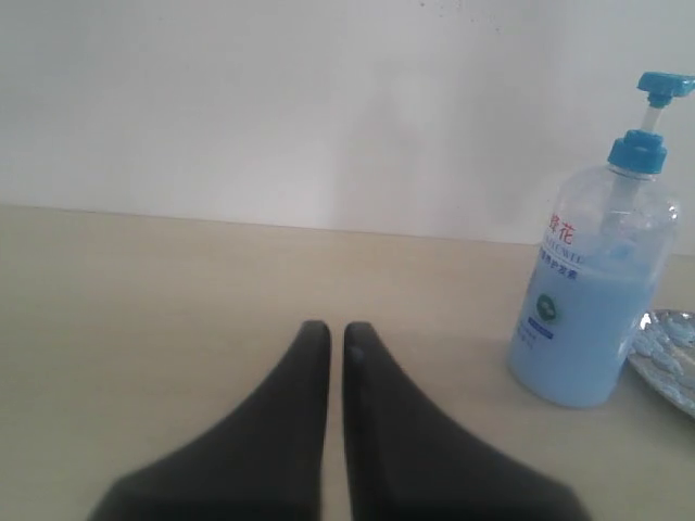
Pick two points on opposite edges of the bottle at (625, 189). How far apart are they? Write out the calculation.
Real size ≈ 26.0 cm
Edge pixels: (547, 398), (670, 73)
Apparent size = √((670 - 547)² + (398 - 73)²) = 347 px
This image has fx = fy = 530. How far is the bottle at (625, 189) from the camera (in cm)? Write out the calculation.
Depth = focal length · real size / apparent size = 530 · 26.0 / 347 = 39.7 cm
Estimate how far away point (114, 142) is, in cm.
66.7
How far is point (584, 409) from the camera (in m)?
0.440
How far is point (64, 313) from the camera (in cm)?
49.3
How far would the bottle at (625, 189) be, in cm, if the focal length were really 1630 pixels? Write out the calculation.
Depth = focal length · real size / apparent size = 1630 · 26.0 / 347 = 122.1 cm
